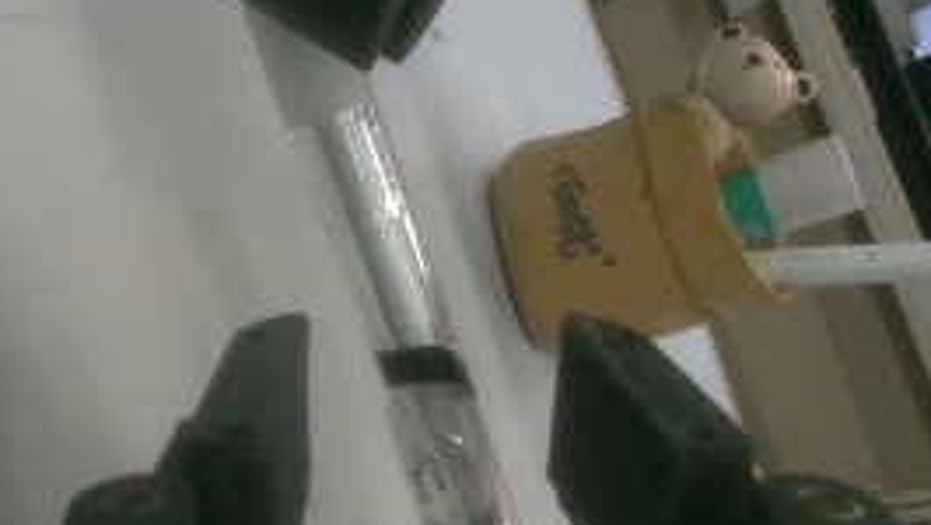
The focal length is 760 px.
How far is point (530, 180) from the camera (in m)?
0.263
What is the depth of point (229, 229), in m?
0.175
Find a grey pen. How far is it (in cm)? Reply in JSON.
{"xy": [320, 85], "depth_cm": 8.5}
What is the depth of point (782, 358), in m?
1.611
